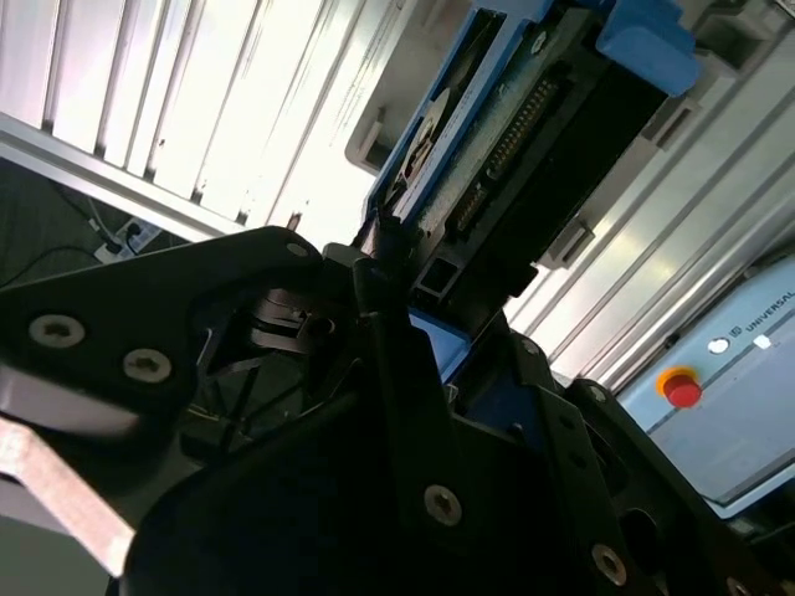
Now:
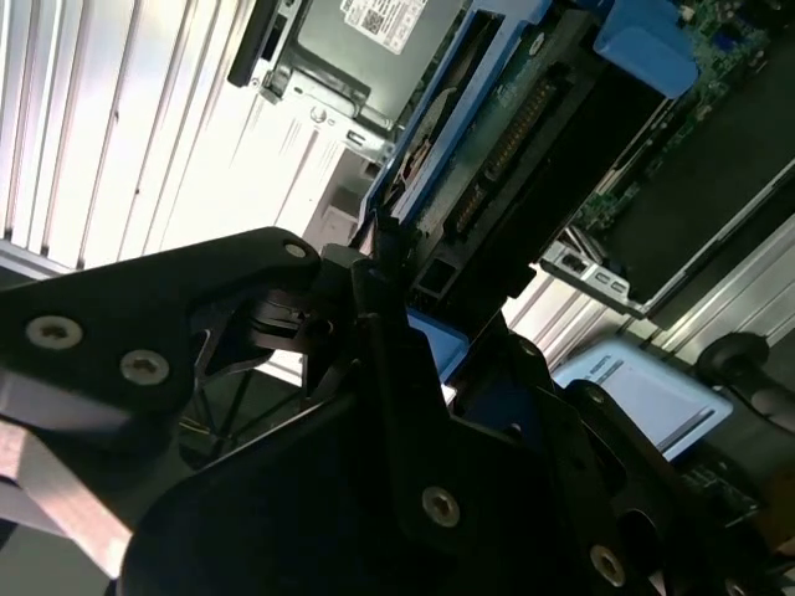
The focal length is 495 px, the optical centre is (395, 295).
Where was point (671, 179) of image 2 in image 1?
out of view
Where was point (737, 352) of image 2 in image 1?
out of view
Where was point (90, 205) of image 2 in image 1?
[59, 16]
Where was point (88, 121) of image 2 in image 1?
out of view
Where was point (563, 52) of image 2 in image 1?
on the gripper
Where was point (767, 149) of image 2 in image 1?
out of view
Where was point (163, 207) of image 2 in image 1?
[174, 20]
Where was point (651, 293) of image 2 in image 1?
out of view
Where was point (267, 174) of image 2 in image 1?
out of view
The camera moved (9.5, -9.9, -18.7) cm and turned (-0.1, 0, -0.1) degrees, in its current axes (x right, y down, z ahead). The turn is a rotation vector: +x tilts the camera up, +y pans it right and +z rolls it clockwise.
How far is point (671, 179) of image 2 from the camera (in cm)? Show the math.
Match in image 1: out of view, so can't triangulate
Depth by eye ~ 43.9 cm
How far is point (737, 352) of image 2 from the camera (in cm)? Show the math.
Match in image 1: out of view, so can't triangulate
Depth by eye ~ 59.4 cm
